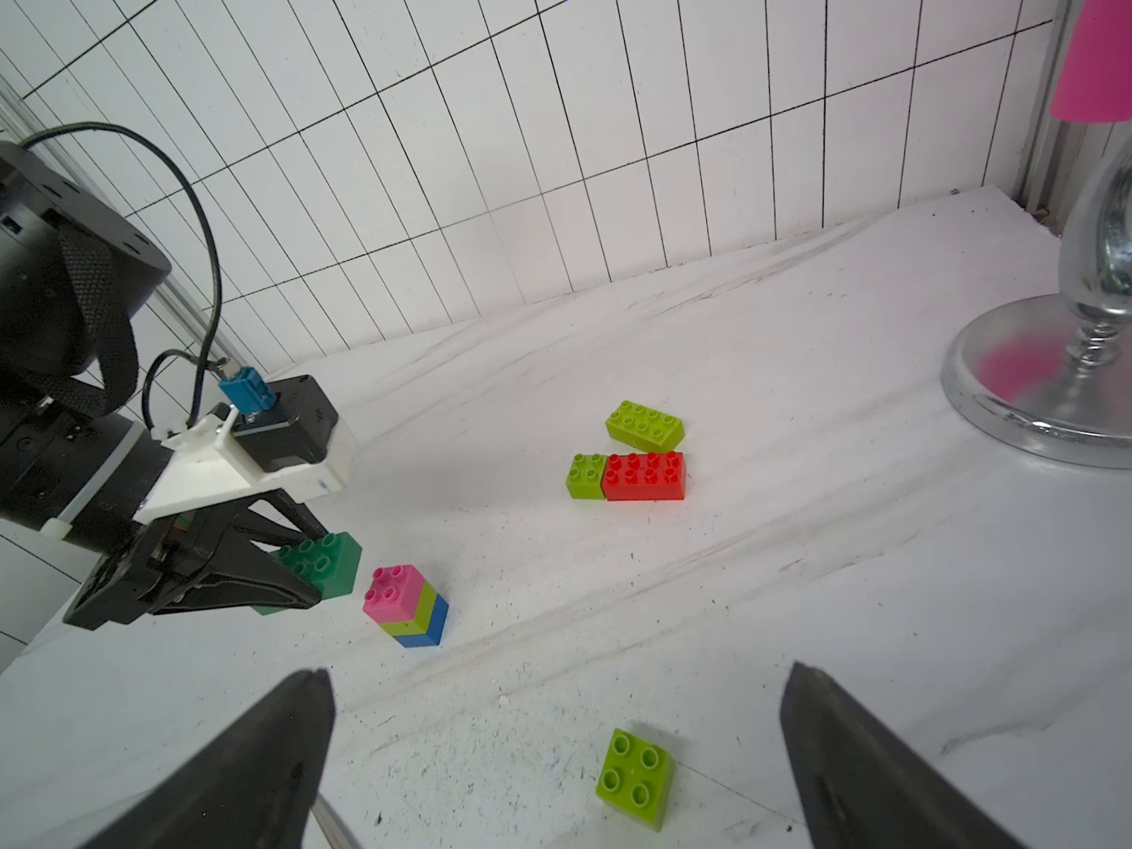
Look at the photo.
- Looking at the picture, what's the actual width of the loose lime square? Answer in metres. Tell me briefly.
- Around 0.034 meters, I'd say.
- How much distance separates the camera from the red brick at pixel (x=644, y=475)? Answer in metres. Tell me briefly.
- 0.379 meters, roughly.
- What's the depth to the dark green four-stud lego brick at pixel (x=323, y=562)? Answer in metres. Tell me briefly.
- About 0.296 meters from the camera.
